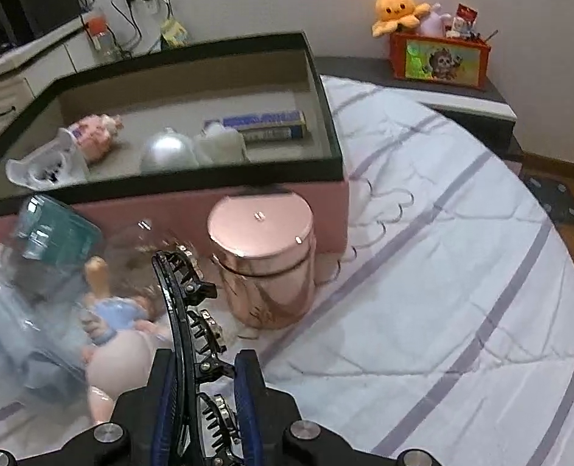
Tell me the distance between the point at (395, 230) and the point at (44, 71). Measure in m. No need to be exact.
1.25
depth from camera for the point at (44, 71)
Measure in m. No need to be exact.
0.97
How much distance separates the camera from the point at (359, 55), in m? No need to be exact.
1.27
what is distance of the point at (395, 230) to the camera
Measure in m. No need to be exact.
0.21
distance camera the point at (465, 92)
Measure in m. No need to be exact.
1.04
